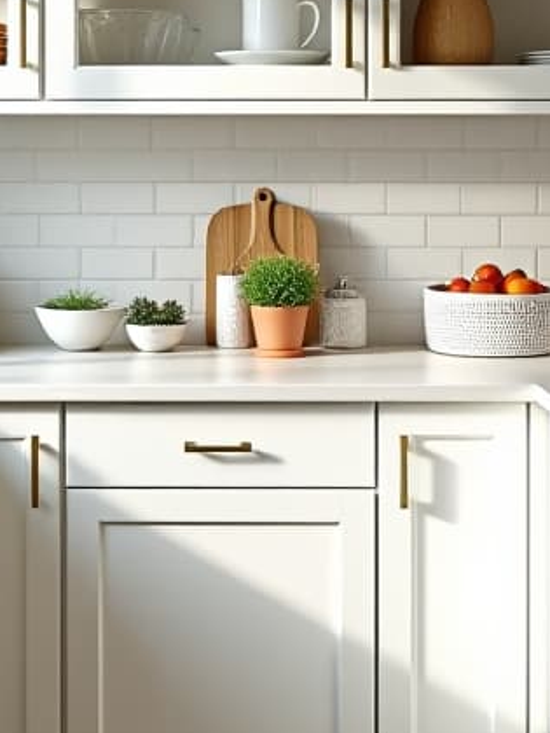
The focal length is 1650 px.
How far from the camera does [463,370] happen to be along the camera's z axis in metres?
3.21

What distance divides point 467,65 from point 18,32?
90 centimetres

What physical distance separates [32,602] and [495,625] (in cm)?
85

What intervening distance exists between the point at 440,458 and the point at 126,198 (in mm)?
976

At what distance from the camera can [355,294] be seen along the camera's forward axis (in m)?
3.50

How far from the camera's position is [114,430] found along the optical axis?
119 inches

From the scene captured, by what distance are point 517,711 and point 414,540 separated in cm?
37

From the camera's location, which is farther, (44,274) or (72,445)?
(44,274)

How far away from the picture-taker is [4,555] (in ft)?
10.0

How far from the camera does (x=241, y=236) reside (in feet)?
11.8

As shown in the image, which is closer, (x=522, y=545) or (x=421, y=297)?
(x=522, y=545)

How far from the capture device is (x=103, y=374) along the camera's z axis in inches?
123

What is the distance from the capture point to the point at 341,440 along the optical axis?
3.05 metres

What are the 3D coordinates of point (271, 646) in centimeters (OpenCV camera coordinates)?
(-1, 51, 308)

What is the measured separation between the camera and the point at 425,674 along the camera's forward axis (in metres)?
3.11

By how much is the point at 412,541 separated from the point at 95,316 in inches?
31.3

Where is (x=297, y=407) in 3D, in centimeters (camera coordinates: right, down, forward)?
(4, 7, 305)

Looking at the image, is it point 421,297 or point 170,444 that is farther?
point 421,297

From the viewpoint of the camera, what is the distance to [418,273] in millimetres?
3636

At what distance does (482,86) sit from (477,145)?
0.35 meters

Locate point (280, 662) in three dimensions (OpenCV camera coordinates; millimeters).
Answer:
(8, 537, 3092)
